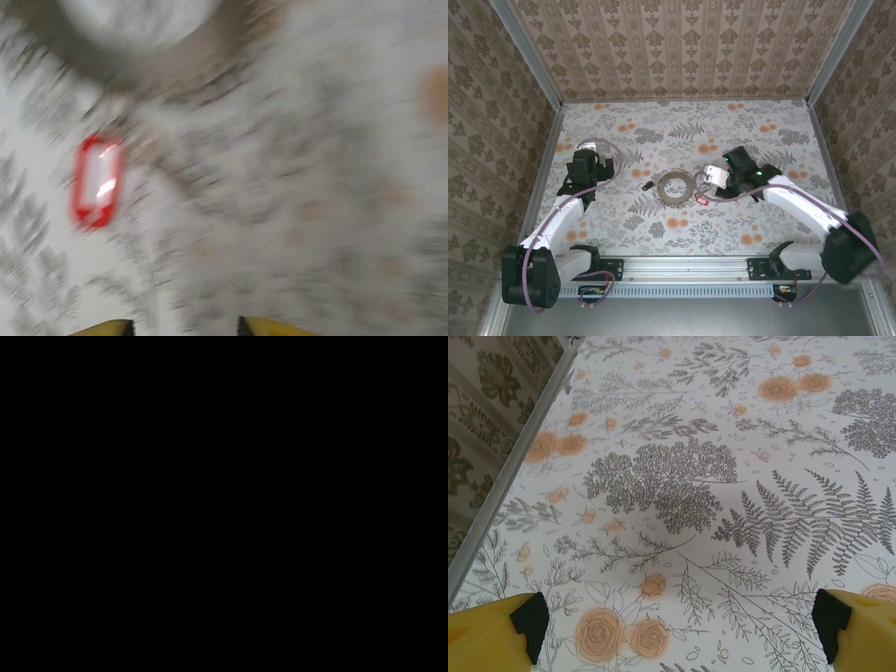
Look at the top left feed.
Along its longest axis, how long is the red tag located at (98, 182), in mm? Roughly 48 mm.
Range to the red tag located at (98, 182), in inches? I'd estimate 7.4 in.
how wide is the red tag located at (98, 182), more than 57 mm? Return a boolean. False
